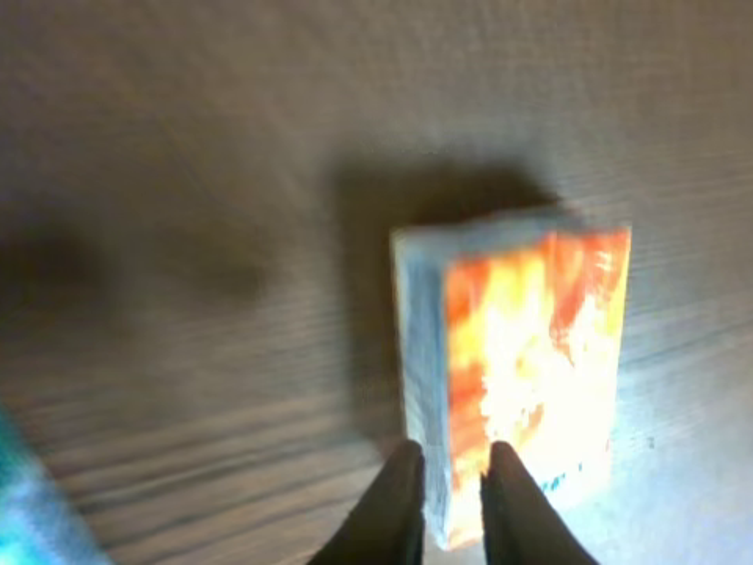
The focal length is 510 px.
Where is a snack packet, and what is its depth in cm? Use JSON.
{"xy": [510, 281], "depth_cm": 10.7}
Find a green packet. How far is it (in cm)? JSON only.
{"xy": [19, 528], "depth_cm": 9.6}
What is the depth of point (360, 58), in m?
0.104
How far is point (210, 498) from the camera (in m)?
0.119
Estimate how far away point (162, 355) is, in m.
0.105
